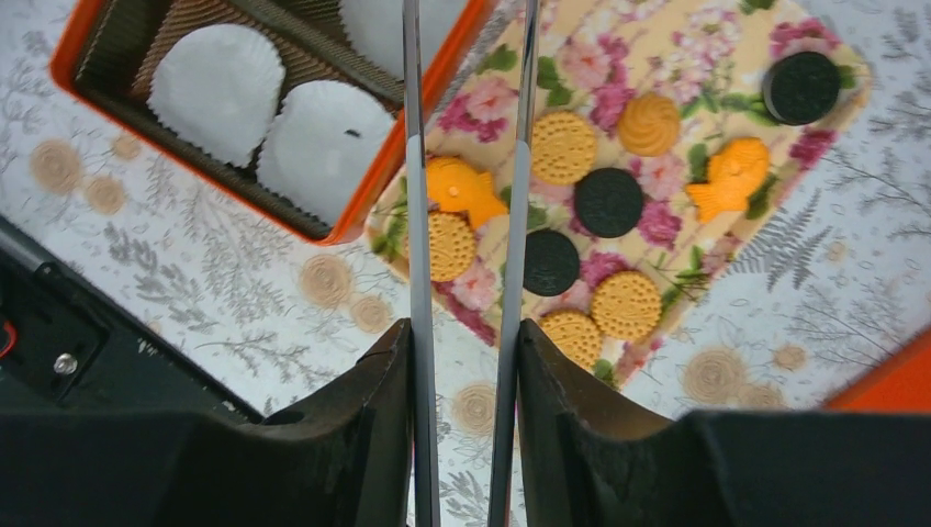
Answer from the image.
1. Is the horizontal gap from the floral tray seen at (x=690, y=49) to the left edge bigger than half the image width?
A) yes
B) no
A)
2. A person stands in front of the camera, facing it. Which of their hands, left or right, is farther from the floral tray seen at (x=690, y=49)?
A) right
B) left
A)
